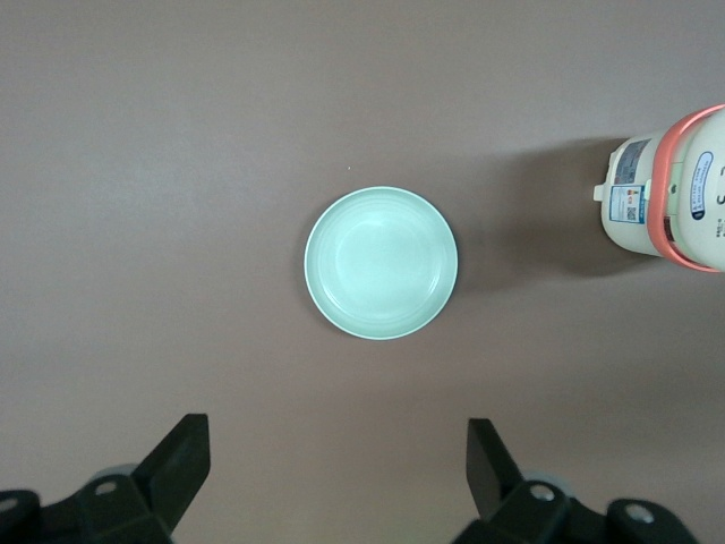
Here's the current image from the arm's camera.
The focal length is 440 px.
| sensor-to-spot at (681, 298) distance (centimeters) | 57.4 |
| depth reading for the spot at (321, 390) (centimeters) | 58.9 |
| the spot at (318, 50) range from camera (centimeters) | 51.8 |
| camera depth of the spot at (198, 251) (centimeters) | 55.7 |
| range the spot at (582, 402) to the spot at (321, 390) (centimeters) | 35.6 |
